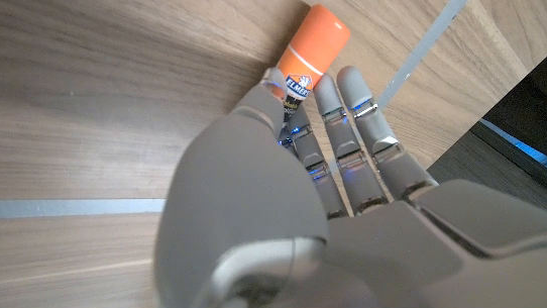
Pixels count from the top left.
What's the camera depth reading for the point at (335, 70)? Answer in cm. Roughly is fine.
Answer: about 18 cm
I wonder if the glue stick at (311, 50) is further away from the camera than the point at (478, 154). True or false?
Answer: false
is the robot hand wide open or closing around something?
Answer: the hand is partly closed, with its thumb and fingers curled in around something.
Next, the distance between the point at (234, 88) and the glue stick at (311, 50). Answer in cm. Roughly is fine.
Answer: about 6 cm
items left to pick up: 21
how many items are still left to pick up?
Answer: there are 21 items left to pick up.
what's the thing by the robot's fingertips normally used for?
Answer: sticking paper together
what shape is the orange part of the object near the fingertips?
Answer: it's shaped like a cylinder.
